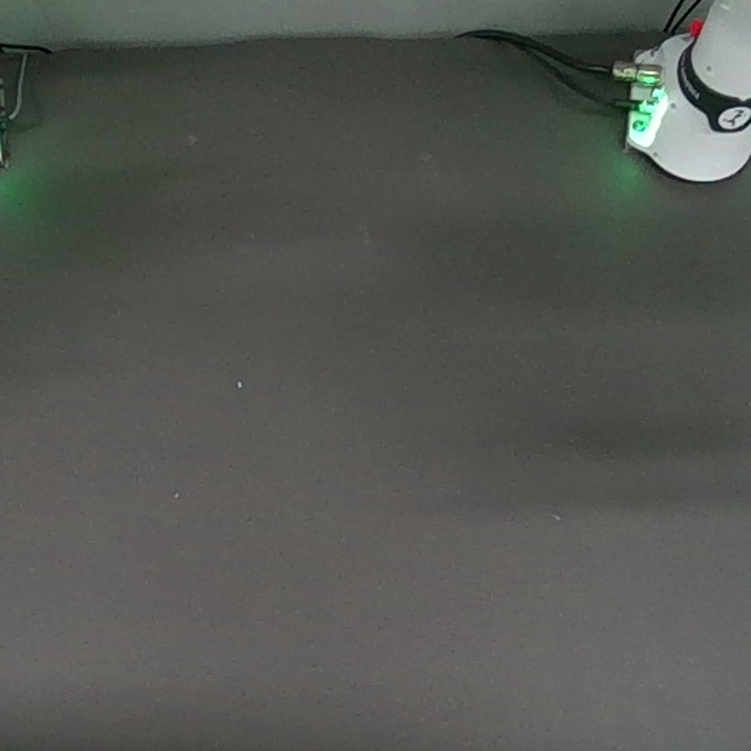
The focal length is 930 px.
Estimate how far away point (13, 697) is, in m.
1.03
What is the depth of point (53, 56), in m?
1.34
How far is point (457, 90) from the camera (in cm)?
128.9
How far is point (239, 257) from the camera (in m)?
1.21
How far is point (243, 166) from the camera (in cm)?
125.7
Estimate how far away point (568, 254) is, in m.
1.20
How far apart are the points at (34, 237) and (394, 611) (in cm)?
68.3
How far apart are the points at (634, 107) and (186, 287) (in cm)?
64.3
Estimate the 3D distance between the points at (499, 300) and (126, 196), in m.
0.52
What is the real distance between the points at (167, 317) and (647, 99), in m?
0.69
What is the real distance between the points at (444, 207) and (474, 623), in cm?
54.9
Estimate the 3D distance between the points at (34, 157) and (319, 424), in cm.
56.0
